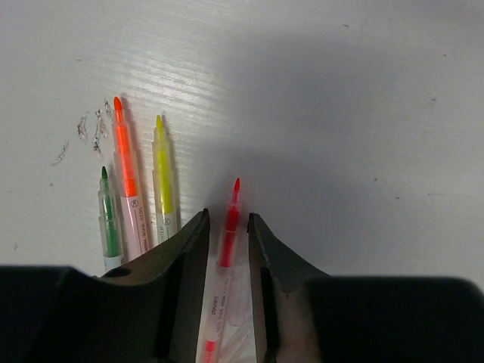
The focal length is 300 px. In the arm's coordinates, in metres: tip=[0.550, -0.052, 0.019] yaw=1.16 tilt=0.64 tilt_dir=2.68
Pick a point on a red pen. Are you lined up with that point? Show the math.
Red pen: at (217, 306)
Where the gripper would land if lowered vertically: (229, 218)
Error right in the picture ≈ -0.006 m
Error up in the picture ≈ -0.054 m
Picture right, in the arm's axes = (cos(yaw), sin(yaw)) = (cos(1.16), sin(1.16)) = (0.399, 0.917)
Picture up, in the arm's axes = (-sin(yaw), cos(yaw)) = (-0.917, 0.399)
Move = error right × picture right + error up × picture up = -0.006 × (0.399, 0.917) + (-0.054) × (-0.917, 0.399) = (0.047, -0.027) m
Goal = tip + move = (0.550, -0.052) + (0.047, -0.027) = (0.597, -0.079) m
Distance to move = √(0.047² + (-0.027)²) = 0.054 m
Lined up (within 0.02 m)? 0.054 ≥ 0.02, so no
